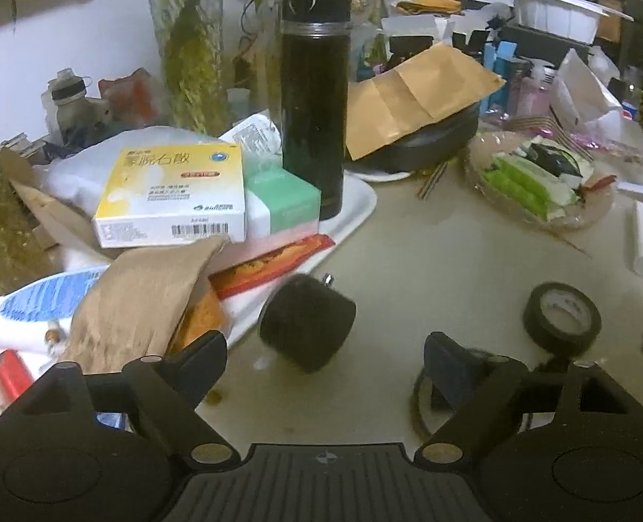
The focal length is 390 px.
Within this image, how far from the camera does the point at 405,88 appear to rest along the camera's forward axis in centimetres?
43.2

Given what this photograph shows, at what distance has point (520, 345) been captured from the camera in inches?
11.17

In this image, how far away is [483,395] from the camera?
80 millimetres

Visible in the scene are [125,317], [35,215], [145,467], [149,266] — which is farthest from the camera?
[35,215]

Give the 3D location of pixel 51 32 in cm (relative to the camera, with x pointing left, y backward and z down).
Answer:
(56.6, -56.1, -46.8)

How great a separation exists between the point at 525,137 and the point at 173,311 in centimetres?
55.9

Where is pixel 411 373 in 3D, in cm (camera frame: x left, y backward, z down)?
(-6.5, -26.9, 8.1)

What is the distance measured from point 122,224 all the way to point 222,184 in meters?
0.081

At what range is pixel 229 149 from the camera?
1.052 ft

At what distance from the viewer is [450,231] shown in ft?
1.325

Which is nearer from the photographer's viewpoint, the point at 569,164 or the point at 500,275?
the point at 500,275

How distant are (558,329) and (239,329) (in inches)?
10.33

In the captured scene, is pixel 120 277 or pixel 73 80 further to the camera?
pixel 73 80

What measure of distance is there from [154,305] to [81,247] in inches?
4.40

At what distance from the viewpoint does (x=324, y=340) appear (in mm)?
254

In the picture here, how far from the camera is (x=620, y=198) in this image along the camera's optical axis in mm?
466

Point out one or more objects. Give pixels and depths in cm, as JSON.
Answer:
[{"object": "black cylinder", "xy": [306, 328], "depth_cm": 24.1}, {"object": "tape roll", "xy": [561, 317], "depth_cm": 29.8}]

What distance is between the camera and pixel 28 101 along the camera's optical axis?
58.1cm
